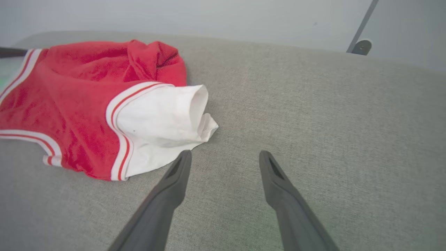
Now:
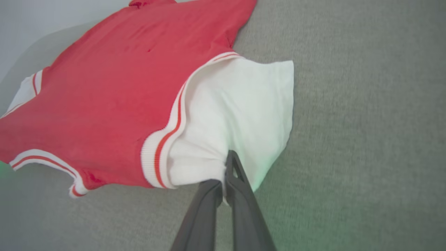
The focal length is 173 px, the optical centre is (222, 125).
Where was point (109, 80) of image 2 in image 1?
hidden
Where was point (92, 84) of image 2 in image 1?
hidden
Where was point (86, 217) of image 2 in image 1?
[110, 216]
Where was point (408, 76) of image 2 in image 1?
[391, 127]
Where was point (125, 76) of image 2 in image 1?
hidden
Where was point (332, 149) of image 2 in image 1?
[336, 176]
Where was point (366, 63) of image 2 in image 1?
[361, 113]
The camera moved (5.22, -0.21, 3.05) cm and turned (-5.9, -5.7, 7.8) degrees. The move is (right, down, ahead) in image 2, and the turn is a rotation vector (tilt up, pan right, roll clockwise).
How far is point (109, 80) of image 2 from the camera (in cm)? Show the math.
In image 1: hidden, so can't triangulate
Estimated depth ≈ 21.3 cm
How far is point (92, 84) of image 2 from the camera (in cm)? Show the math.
In image 1: hidden, so can't triangulate
Estimated depth ≈ 21.8 cm
